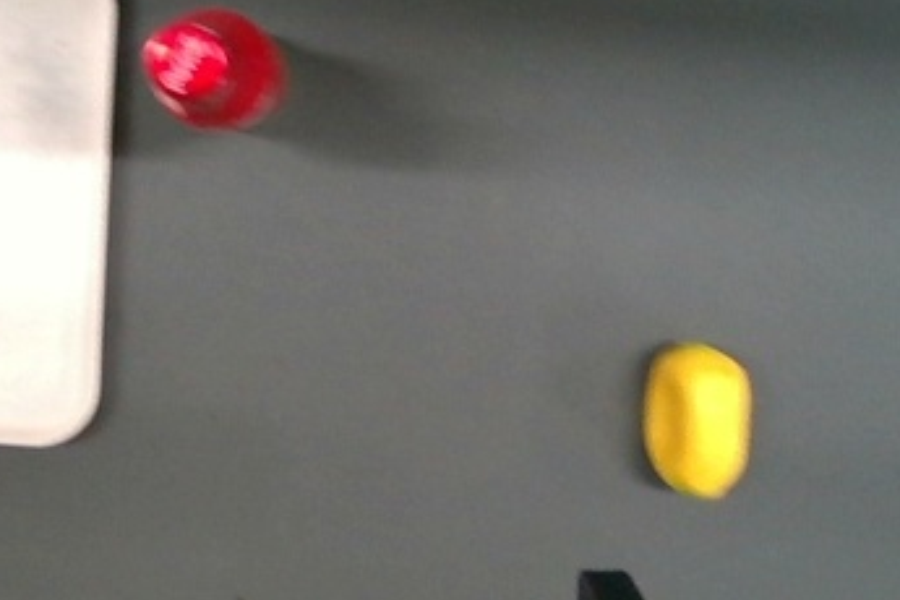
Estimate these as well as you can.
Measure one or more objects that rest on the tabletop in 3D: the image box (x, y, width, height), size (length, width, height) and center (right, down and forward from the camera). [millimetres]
- red bottle: [143, 8, 144, 122], [44, 43, 182], [-94, -97, 430] mm
- yellow plastic object: [642, 344, 109, 154], [78, 48, 49], [127, 61, 558] mm

